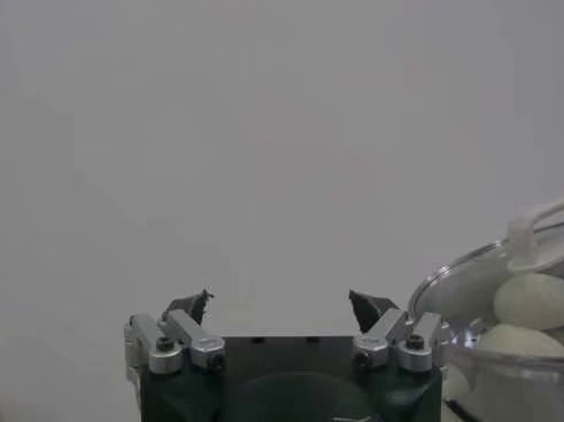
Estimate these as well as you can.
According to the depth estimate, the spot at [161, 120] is 57 cm from the camera.
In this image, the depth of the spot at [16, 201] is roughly 57 cm.
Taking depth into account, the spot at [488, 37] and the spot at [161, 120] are 52 cm apart.
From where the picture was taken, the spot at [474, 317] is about 43 cm away.
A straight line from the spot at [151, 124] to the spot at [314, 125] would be 25 cm long.
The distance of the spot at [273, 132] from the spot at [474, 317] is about 37 cm.
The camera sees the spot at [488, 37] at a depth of 60 cm.
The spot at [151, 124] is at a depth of 57 cm.
